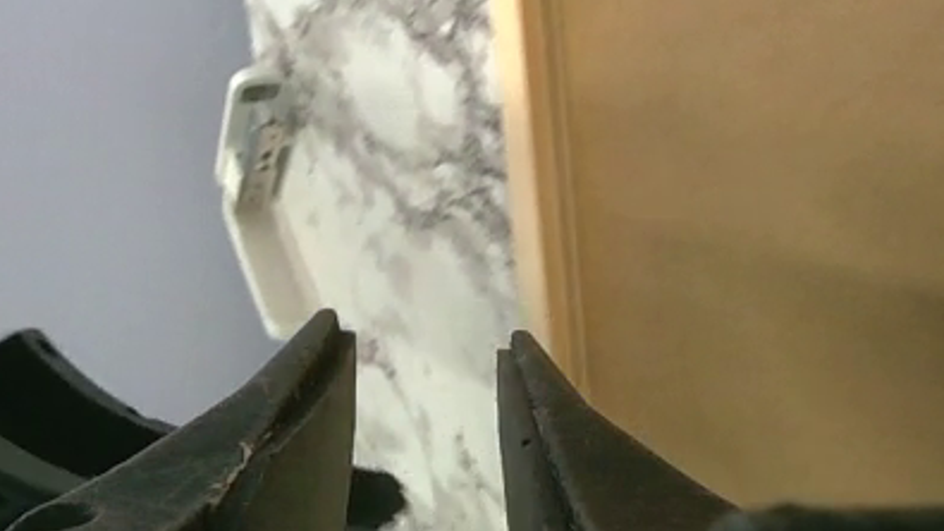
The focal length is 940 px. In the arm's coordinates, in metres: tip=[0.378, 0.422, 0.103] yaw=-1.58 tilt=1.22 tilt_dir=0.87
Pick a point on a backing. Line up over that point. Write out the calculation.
Backing: pixel (883, 10)
Going straight down, the gripper lands at: (787, 290)
Error right in the picture: about 0.018 m
Error up in the picture: about 0.052 m
Picture right, in the arm's axes = (cos(yaw), sin(yaw)) = (cos(-1.58), sin(-1.58)) = (-0.009, -1.000)
Picture up, in the arm's axes = (-sin(yaw), cos(yaw)) = (1.000, -0.009)
Move = error right * picture right + error up * picture up = 0.018 * (-0.009, -1.000) + 0.052 * (1.000, -0.009) = (0.052, -0.018) m
Goal = tip + move = (0.378, 0.422) + (0.052, -0.018) = (0.430, 0.404) m
Length of the move = sqrt(0.052^2 + (-0.018)^2) = 0.055 m
Lined up to begin with (within 0.02 m)? 0.055 >= 0.02, so no
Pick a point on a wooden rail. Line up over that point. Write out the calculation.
Wooden rail: pixel (524, 34)
Going straight down, the gripper lands at: (787, 290)
Error right in the picture: about -0.085 m
Error up in the picture: about 0.047 m
Picture right, in the arm's axes = (cos(yaw), sin(yaw)) = (cos(-1.58), sin(-1.58)) = (-0.009, -1.000)
Picture up, in the arm's axes = (-sin(yaw), cos(yaw)) = (1.000, -0.009)
Move = error right * picture right + error up * picture up = -0.085 * (-0.009, -1.000) + 0.047 * (1.000, -0.009) = (0.048, 0.085) m
Goal = tip + move = (0.378, 0.422) + (0.048, 0.085) = (0.426, 0.507) m
Length of the move = sqrt(0.048^2 + 0.085^2) = 0.098 m
Lined up to begin with (within 0.02 m)? 0.098 >= 0.02, so no
